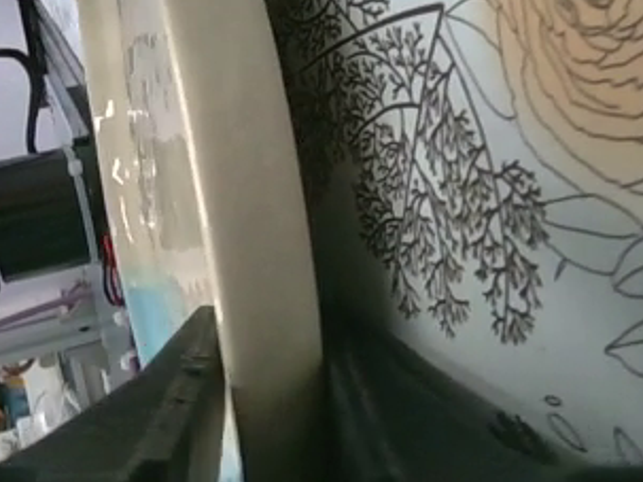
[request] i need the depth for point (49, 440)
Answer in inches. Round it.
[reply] 3 inches
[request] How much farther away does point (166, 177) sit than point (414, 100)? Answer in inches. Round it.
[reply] 6 inches
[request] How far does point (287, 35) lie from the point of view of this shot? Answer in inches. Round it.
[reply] 6 inches
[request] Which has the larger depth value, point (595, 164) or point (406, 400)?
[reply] point (406, 400)
